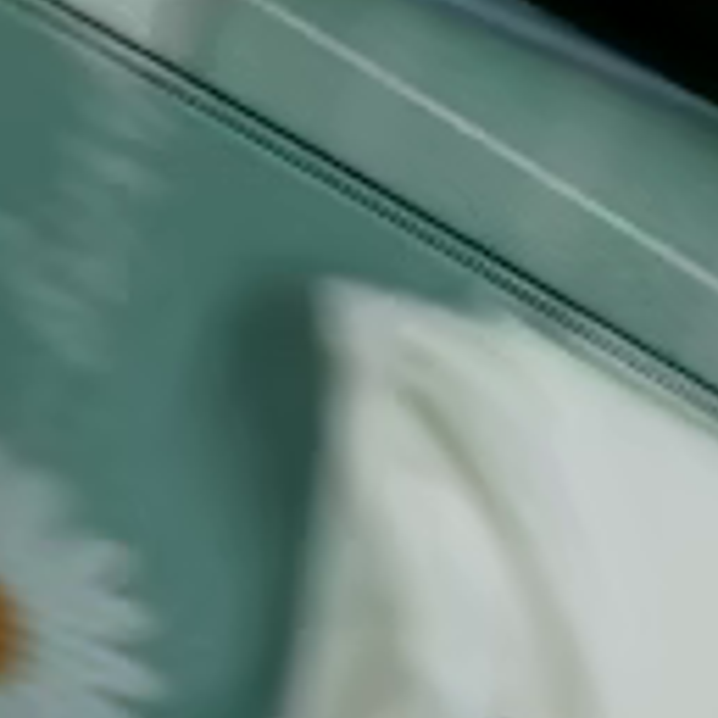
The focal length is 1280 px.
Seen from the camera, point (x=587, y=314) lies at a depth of 41.1 cm.
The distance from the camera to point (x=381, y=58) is 40.6 cm.
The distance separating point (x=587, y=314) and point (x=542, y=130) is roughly 5.8 cm.
